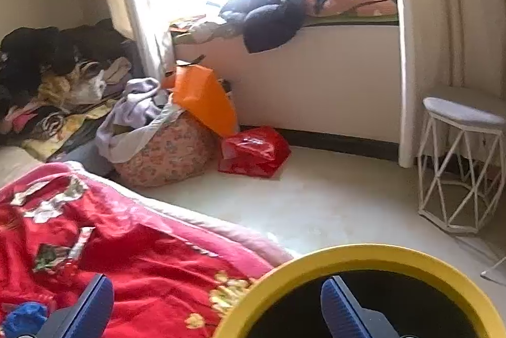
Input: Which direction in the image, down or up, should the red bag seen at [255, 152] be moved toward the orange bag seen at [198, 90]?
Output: up
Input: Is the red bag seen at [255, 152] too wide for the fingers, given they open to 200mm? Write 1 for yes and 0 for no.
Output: 1
